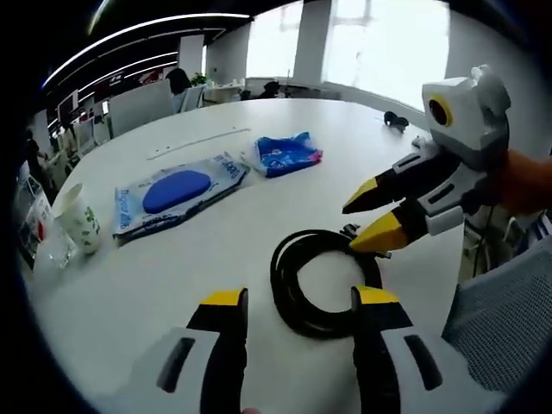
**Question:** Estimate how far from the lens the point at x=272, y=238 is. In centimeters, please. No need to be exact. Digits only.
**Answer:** 19

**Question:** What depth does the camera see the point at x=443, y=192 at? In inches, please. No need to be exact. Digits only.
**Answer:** 4

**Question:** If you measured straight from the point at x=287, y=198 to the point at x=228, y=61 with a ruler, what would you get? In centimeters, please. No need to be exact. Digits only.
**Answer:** 545

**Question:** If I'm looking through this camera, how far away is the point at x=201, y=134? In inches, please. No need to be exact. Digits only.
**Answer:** 17

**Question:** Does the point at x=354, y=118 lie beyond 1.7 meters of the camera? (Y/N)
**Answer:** N

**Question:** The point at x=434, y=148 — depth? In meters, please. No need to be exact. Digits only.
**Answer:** 0.13

